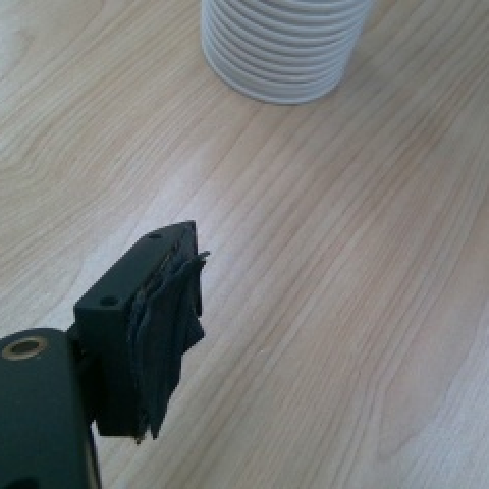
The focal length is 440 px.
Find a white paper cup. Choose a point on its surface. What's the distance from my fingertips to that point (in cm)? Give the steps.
Where the fingertips would meet: pixel (343, 273), depth: about 11.4 cm
White paper cup: pixel (280, 43), depth: about 17.6 cm
Ahead = object depth - fingertip depth = 17.6 - 11.4 = 6.2 cm
Right of the fingertips: about -2.0 cm
Down from the fingertips: about -8.8 cm
Distance = sqrt(ahead^2 + right^2 + down^2) = sqrt(6.2^2 + (-2.0)^2 + (-8.8)^2) = 10.9 cm
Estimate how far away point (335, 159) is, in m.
0.203
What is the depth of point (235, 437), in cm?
15.1
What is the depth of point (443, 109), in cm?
22.9
